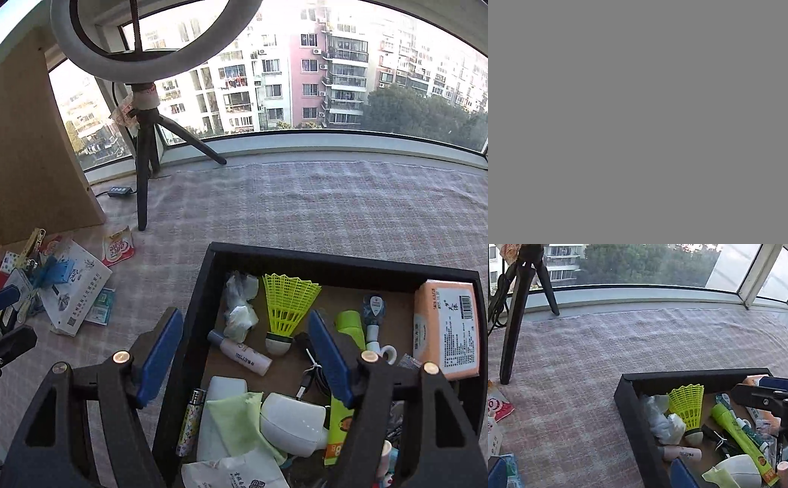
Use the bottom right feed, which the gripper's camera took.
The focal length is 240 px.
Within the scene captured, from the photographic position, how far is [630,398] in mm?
284

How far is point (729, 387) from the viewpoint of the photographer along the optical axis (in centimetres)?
41.4

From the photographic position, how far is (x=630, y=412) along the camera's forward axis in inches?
11.34

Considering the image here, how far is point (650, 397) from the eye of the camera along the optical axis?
11.93 inches

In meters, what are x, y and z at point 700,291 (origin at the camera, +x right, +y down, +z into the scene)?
(0.203, -0.236, 0.713)

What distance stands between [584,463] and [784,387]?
0.239 m

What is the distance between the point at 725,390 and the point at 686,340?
14.3cm

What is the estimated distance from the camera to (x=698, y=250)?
1.945ft

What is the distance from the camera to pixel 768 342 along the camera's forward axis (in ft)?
2.269

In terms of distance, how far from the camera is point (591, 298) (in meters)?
0.477

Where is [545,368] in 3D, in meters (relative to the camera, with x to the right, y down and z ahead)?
(-0.133, 0.003, 0.328)

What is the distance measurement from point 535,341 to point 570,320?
0.090 metres

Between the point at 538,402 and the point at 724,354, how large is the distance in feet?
1.352

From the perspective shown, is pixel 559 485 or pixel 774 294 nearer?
pixel 559 485

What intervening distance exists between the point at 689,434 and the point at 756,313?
75.3 centimetres

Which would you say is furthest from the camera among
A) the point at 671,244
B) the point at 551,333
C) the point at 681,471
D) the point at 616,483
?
the point at 671,244

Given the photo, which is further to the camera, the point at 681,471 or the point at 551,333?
the point at 551,333

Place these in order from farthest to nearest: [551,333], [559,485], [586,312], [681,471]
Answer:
[586,312] > [551,333] > [559,485] > [681,471]

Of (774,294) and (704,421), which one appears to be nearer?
(704,421)

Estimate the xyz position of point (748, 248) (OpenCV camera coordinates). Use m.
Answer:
(0.394, -0.402, 0.688)

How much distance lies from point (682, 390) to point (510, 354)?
23.1 centimetres

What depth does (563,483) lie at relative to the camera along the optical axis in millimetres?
225

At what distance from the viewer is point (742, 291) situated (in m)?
0.830
